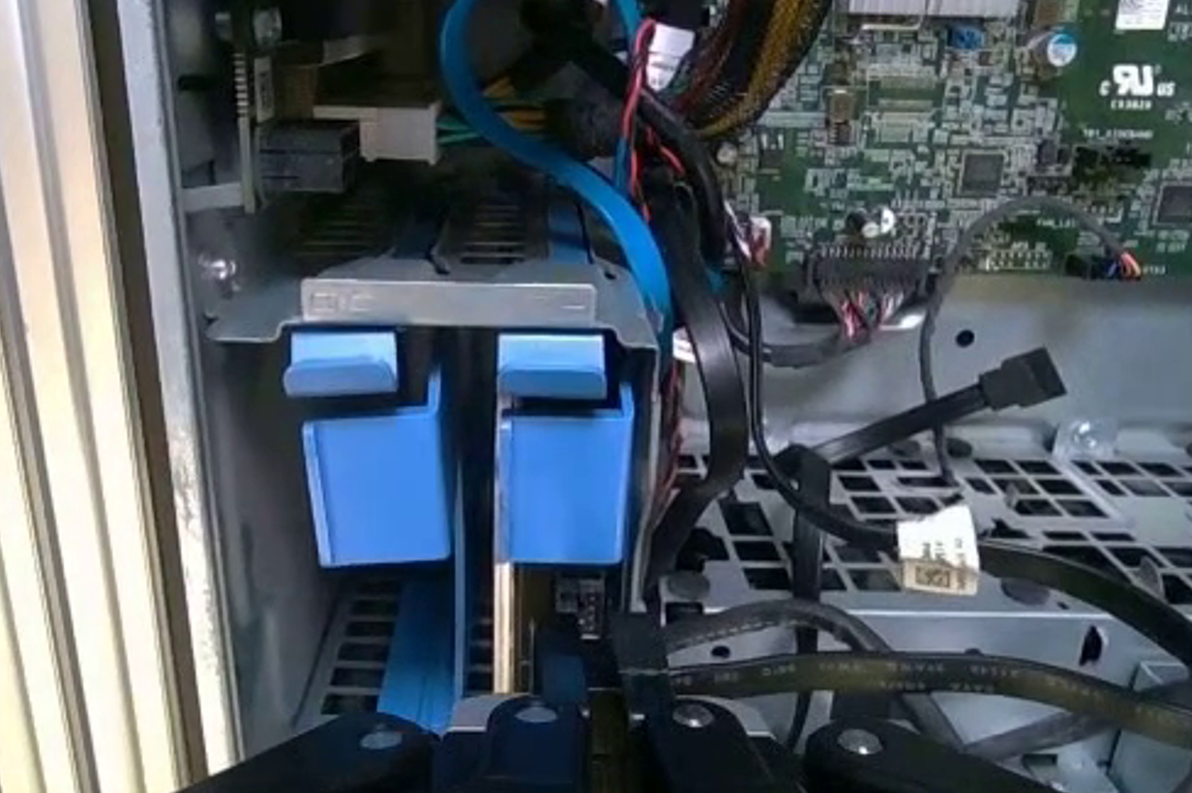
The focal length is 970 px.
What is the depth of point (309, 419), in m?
0.149
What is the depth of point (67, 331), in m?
0.309
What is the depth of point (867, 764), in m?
0.099
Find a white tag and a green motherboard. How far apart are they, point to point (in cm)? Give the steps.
White tag: pixel (941, 561), depth ≈ 16.9 cm
Green motherboard: pixel (1132, 96), depth ≈ 26.2 cm
Offset in the image plane ≈ 14.2 cm
Depth offset = 26.2 - 16.9 = 9.3 cm
Straight-line distance = √(offset in the image plane² + depth offset²) = √(14.2² + 9.3²) = 17.0 cm
